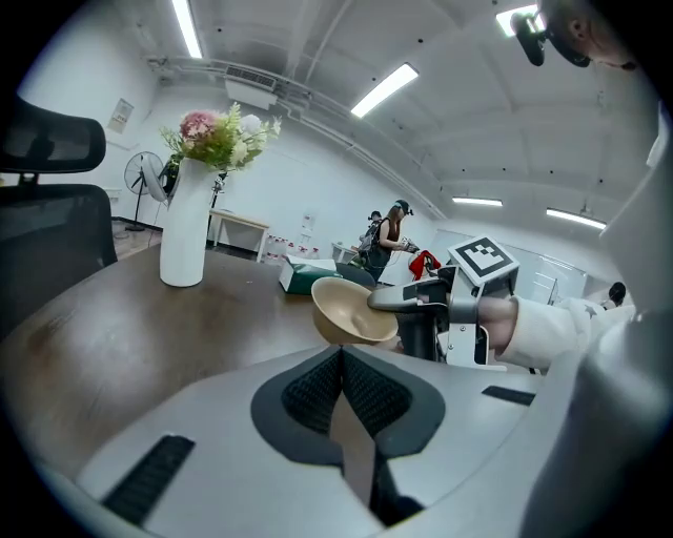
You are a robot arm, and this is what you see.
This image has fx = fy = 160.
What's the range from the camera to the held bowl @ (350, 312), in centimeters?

24 cm

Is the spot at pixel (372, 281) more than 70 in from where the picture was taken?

no

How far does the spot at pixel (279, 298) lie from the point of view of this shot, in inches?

14 in

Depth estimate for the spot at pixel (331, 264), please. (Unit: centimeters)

50 cm

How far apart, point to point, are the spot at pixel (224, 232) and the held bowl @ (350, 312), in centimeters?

328 cm

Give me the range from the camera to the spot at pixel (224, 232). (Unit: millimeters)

2600 mm

